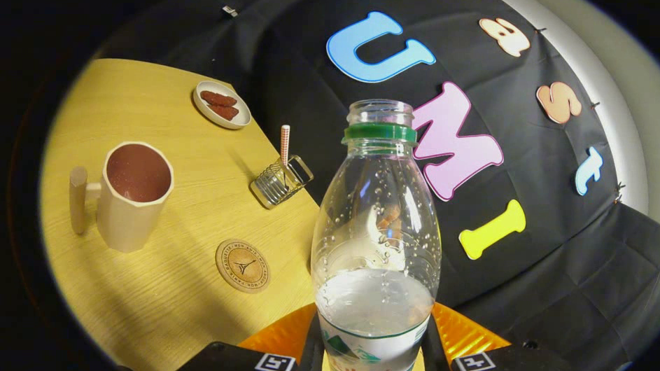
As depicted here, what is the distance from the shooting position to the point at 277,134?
2.403 ft

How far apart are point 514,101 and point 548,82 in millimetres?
253

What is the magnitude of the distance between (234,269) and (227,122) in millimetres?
440

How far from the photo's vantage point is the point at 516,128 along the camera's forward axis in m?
0.560

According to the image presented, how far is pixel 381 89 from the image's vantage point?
63.2 cm

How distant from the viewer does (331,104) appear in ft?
2.208

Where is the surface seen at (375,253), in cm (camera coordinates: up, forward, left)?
(-2.9, 8.3, -1.7)

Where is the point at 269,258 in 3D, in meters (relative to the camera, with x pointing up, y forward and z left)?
(-0.130, 0.344, 0.102)

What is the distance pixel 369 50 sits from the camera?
0.617 metres

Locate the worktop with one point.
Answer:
(153,311)

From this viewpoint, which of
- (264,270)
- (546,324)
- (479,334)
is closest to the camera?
(479,334)

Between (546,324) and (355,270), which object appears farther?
(546,324)

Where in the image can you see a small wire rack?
(281, 181)

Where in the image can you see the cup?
(131, 195)

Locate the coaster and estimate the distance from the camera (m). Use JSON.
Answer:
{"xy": [243, 266], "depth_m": 0.296}

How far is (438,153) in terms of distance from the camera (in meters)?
0.627

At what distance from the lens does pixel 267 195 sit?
45.2cm

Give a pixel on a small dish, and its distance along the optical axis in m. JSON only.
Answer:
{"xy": [221, 104], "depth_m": 0.584}

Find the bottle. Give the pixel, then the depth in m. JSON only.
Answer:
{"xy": [376, 248], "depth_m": 0.083}

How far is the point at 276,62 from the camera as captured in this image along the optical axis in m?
0.697

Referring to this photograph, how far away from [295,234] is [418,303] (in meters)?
0.382

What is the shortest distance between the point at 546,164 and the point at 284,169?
2.822ft
